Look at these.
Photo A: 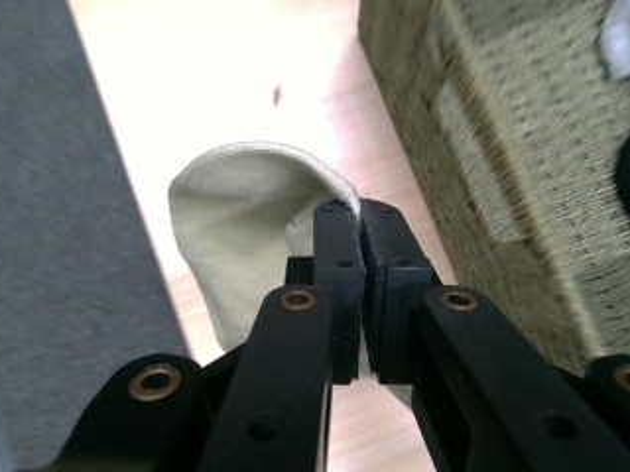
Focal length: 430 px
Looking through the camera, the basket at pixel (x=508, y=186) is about 170 millimeters away.
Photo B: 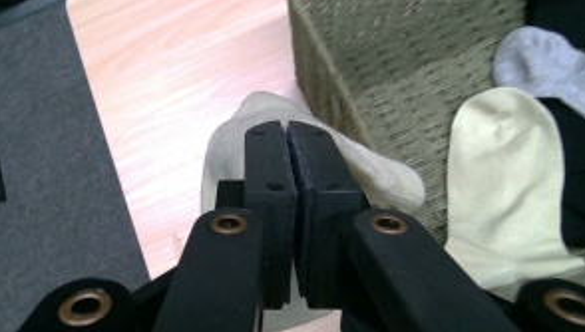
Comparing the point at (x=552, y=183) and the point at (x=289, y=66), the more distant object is the point at (x=289, y=66).
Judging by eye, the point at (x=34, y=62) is 1109 millimeters from the camera.
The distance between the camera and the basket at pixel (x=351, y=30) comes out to 348 millimeters.
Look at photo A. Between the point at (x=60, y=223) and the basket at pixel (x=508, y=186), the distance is 972 millimeters.
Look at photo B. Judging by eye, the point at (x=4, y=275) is 963 millimeters from the camera.
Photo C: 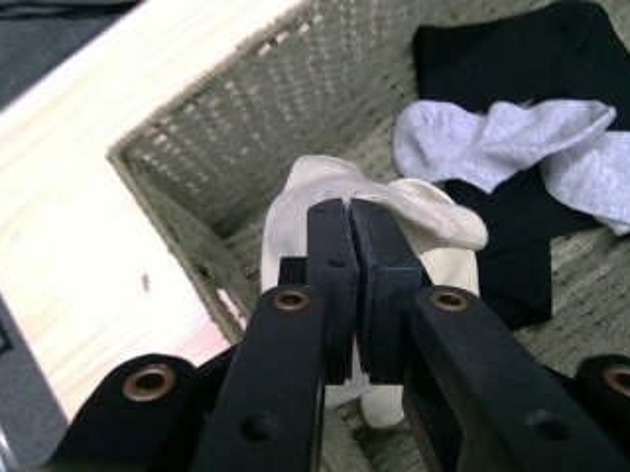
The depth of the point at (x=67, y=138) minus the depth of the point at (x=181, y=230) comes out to 135 millimeters.
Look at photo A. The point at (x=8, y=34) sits 972 millimeters from the camera.
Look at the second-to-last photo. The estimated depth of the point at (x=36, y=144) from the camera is 1046 millimeters.
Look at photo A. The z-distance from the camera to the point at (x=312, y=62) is 293 millimeters.
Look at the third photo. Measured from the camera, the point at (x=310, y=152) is 339 millimeters away.
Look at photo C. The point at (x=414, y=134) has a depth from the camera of 307 millimeters.
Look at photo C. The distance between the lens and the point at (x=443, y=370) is 65 millimeters.
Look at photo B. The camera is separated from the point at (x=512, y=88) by 344 millimeters.
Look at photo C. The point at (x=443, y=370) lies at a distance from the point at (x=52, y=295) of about 377 millimeters.
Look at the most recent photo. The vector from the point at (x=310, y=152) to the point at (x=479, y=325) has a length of 283 millimeters.
